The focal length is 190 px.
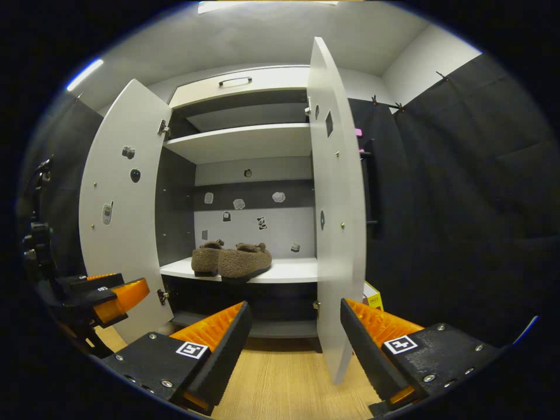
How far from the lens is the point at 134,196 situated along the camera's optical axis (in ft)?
1.255

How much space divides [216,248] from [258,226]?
0.271 meters

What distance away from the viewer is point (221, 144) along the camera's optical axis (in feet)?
1.905

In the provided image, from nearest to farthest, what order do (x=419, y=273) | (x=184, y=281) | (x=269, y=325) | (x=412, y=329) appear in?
(x=412, y=329) < (x=269, y=325) < (x=184, y=281) < (x=419, y=273)

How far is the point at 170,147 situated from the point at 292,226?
0.570 meters

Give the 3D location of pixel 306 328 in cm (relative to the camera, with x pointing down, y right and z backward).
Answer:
(36.9, 6.8, -41.5)

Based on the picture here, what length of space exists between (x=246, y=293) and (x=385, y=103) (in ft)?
5.007

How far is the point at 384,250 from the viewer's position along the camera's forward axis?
789mm

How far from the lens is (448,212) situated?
0.620 metres

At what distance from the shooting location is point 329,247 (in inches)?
11.27

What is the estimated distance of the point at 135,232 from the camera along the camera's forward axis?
38.0cm

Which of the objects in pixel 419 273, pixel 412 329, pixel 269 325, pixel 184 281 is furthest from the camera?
pixel 419 273

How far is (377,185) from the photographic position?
841 mm

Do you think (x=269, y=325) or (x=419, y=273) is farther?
(x=419, y=273)

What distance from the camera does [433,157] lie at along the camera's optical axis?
689mm

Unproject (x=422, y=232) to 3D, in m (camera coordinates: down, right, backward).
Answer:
(0.130, 0.743, -0.767)

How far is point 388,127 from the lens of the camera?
0.890 meters

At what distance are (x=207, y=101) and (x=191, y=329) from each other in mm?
678

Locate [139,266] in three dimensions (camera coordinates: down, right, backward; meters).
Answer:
(0.167, -0.378, -0.371)

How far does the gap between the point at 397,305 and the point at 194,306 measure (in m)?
0.972

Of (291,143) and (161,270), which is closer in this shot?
(161,270)

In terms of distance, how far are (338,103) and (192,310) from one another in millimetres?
721

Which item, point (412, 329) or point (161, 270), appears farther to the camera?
point (161, 270)
